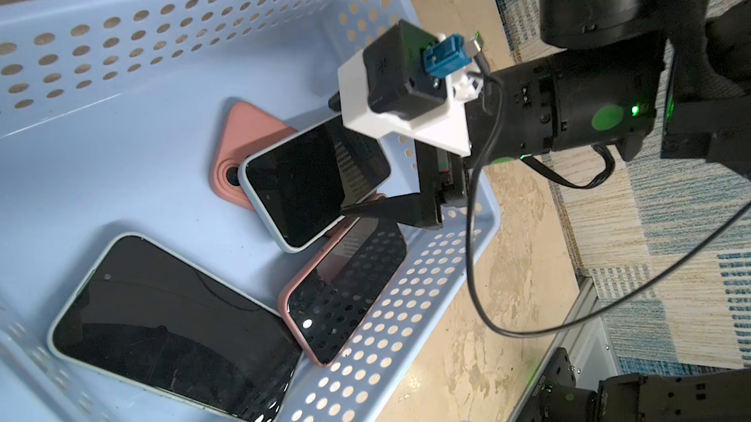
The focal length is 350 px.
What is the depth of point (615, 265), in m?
0.64
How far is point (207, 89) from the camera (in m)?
0.25
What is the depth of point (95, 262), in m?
0.20
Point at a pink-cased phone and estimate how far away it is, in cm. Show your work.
Location: (253, 131)
Edges: (221, 198), (267, 113)
Span in the image = sqrt((267 - 221)^2 + (198 - 113)^2) = 97 px
Real span ≈ 7.4 cm
Depth = focal length * real span / span in the image = 350 * 7.4 / 97 = 26.7 cm
